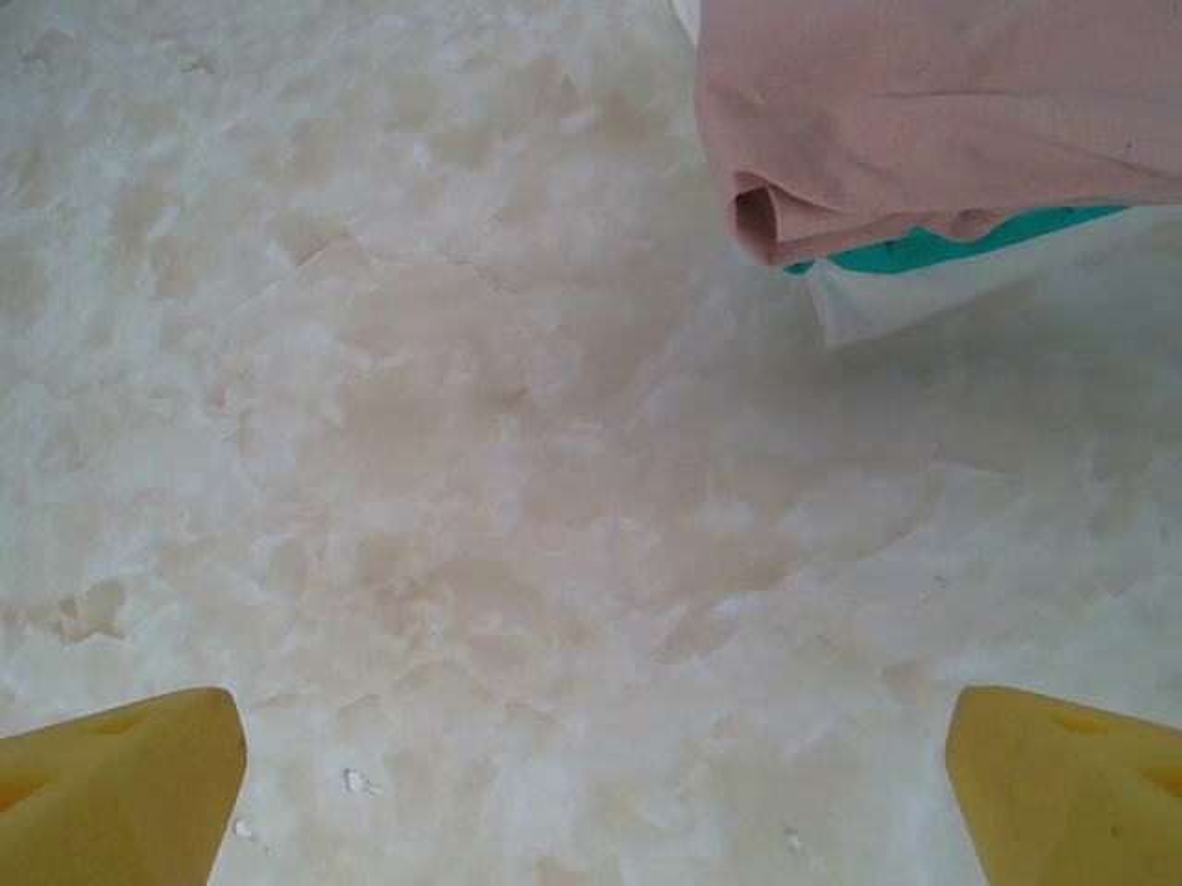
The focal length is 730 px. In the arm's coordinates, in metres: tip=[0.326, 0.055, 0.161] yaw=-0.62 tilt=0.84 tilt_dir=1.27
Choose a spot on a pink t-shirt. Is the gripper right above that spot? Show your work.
Pink t-shirt: pixel (924, 111)
Going straight down, the gripper lands at: (750, 712)
Offset right in the picture ~ 0.063 m
Offset up in the picture ~ 0.139 m
Picture right, in the arm's axes = (cos(yaw), sin(yaw)) = (cos(-0.62), sin(-0.62)) = (0.814, -0.581)
Picture up, in the arm's axes = (-sin(yaw), cos(yaw)) = (0.581, 0.814)
Move = offset right * picture right + offset up * picture up = 0.063 * (0.814, -0.581) + 0.139 * (0.581, 0.814) = (0.132, 0.077) m
Target = tip + move = (0.326, 0.055) + (0.132, 0.077) = (0.458, 0.132) m
Length of the move = sqrt(0.132**2 + 0.077**2) = 0.153 m
Lined up (within 0.02 m)? 0.153 >= 0.02, so no
